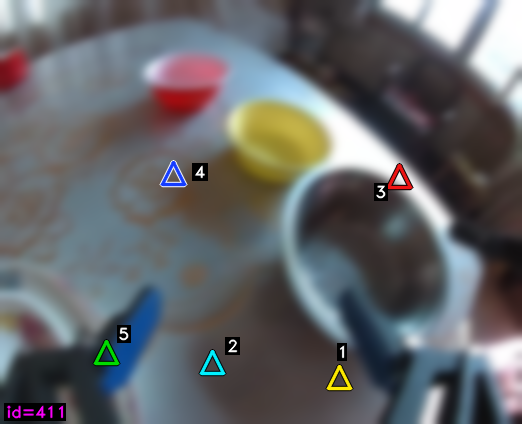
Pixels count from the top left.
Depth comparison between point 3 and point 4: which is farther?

Point 3 is farther.

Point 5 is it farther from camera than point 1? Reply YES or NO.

NO

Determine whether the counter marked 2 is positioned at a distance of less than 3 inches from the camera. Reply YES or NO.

NO

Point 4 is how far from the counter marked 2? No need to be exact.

~7 inches

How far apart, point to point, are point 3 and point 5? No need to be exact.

Straight line: 15 inches.

